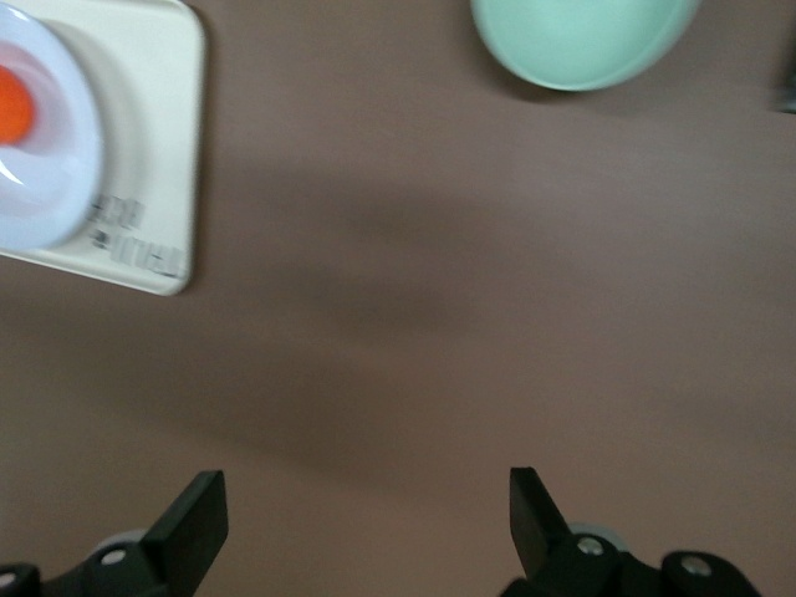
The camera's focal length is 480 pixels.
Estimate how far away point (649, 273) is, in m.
0.384
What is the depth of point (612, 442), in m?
0.420
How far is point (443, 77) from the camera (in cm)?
38.6
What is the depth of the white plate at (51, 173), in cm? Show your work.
True size ≈ 20.2 cm
Opposite edges: (51, 32), (51, 244)
Size in pixels = 244 − 32 = 212 px
Distance = focal length × true size / size in pixels = 480 × 20.2 / 212 = 45.7 cm
